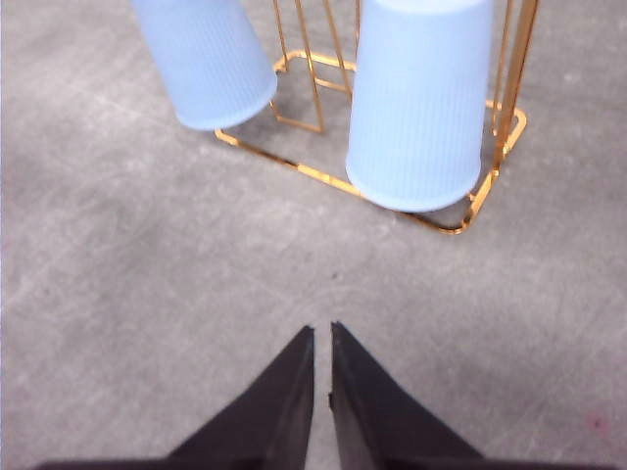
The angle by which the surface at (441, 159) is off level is 80°.
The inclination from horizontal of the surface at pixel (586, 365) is 0°.
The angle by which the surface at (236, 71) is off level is 80°.
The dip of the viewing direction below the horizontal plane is 54°.
